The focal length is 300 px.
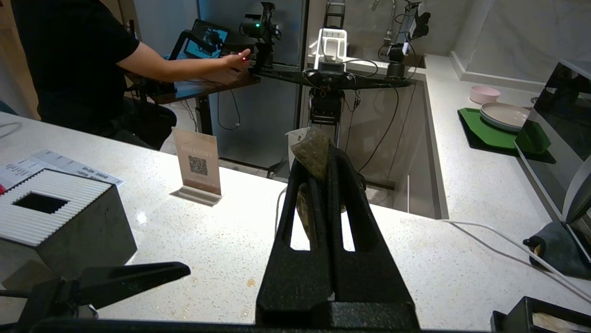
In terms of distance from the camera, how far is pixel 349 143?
1.893 metres

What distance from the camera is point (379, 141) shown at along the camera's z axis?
1.845 meters

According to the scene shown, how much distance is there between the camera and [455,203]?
27.63 inches

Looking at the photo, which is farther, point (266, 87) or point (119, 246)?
point (266, 87)

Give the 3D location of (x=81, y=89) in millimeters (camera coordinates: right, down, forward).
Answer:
(-823, -299, 1116)

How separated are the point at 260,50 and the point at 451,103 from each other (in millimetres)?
882

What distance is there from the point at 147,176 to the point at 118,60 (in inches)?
24.98

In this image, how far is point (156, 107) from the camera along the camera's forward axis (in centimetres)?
148.2

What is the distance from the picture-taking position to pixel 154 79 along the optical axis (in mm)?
1191

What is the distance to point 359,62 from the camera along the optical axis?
1.594 m

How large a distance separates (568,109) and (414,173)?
68.1 cm

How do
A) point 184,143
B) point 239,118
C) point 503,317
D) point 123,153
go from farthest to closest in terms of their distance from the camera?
1. point 239,118
2. point 123,153
3. point 184,143
4. point 503,317

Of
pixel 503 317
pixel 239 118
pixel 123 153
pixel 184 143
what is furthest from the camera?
pixel 239 118

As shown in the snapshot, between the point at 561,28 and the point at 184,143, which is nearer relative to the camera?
the point at 184,143

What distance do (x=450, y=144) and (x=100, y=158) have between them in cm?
100.7

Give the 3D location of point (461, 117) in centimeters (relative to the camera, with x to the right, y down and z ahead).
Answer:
(59.6, -18.9, 108.8)

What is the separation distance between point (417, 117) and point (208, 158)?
1311mm

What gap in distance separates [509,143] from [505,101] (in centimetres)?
50.9

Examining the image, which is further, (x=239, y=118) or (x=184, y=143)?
(x=239, y=118)

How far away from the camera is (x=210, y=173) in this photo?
633mm

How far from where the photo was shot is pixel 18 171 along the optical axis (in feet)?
2.339

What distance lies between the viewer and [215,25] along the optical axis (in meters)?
1.595

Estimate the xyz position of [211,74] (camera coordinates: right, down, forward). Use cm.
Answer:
(-40.6, -44.0, 139.0)
